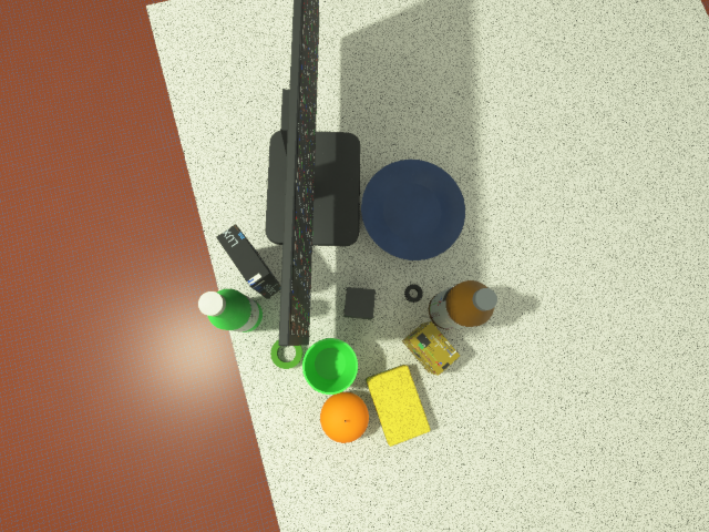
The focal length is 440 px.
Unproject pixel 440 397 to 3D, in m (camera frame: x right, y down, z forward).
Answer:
(0.150, 0.229, 0.772)

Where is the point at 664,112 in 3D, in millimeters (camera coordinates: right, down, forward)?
(625, -309, 893)

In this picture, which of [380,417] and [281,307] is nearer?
[281,307]

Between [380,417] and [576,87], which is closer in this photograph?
[380,417]

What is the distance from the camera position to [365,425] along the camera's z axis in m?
0.70

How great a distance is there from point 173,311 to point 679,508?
135.4 centimetres

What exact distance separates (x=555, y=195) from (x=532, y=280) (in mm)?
175

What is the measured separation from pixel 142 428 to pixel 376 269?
40.18 inches

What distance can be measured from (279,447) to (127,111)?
133.7 cm

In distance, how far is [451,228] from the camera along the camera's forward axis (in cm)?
81.2

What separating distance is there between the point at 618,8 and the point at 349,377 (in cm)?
94.0

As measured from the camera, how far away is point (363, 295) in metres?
0.75

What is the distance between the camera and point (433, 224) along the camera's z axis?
0.82 metres

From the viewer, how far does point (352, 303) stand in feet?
2.44

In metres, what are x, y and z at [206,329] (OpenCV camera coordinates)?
(-0.477, 0.206, 1.428)

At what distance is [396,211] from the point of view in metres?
0.82

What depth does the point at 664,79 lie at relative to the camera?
0.91 metres

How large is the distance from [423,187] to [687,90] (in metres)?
0.59

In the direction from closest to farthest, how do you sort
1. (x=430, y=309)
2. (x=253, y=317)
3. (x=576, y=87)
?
1. (x=253, y=317)
2. (x=430, y=309)
3. (x=576, y=87)

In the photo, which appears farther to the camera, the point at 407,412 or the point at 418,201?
the point at 418,201

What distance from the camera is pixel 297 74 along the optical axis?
0.39 metres

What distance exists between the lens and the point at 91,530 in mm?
1310

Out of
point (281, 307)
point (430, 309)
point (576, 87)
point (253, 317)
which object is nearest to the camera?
point (281, 307)
